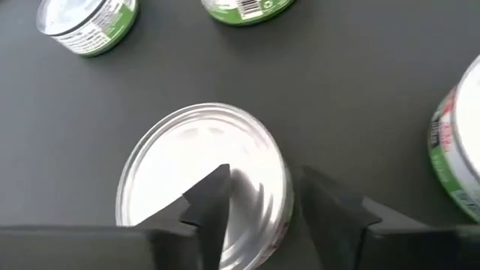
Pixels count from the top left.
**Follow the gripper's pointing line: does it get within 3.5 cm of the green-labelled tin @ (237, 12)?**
no

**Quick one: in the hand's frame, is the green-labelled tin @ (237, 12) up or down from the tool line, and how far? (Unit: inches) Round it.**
3 in up

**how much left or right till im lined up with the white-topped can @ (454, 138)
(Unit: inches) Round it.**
3 in to the right

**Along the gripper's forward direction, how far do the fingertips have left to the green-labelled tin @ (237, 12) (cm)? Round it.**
9 cm

